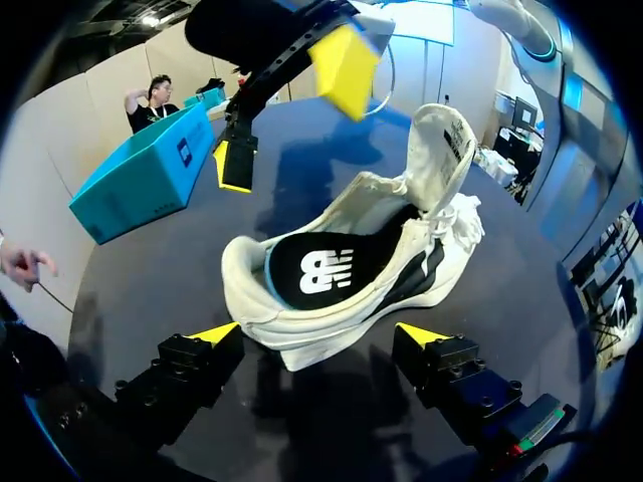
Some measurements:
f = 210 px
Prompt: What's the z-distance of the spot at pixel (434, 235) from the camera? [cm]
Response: 15.1 cm

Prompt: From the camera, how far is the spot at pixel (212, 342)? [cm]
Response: 7.0 cm

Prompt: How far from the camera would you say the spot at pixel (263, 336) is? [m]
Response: 0.122 m

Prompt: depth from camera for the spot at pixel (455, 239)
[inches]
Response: 6.9 in

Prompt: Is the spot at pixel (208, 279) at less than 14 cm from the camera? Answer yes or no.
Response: no

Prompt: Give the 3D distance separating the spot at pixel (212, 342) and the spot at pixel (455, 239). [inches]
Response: 8.1 in

